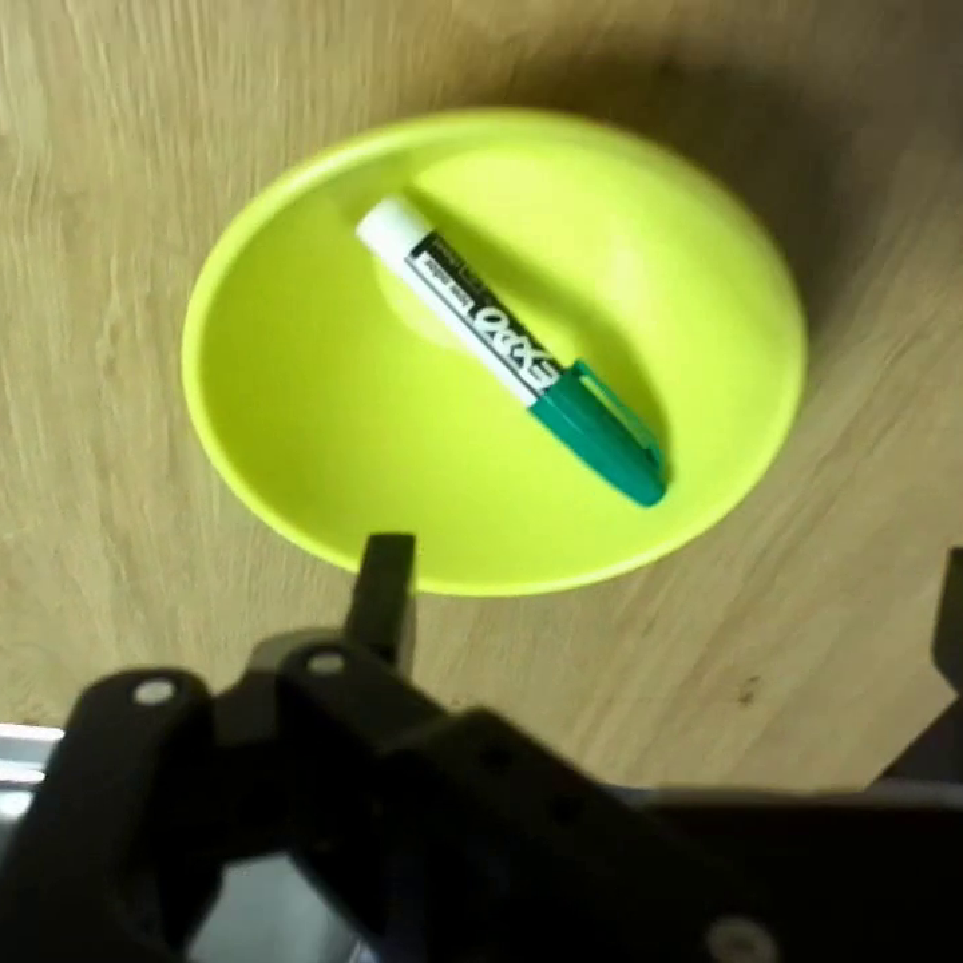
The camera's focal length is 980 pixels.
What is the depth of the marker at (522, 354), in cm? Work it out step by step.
Real size: about 12.7 cm
Edges: (370, 210), (664, 487)
Apparent size = sqrt((664 - 370)^2 + (487 - 210)^2) = 404 px
Distance from the camera = focal length * real size / apparent size = 980 * 12.7 / 404 = 30.8 cm
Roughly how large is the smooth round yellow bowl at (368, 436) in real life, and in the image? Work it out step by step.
Real size: about 16.4 cm
Edges: (182, 352), (804, 352)
Apparent size = 804 - 182 = 622 px
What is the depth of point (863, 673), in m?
0.500
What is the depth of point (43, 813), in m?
0.090
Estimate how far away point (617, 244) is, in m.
0.314
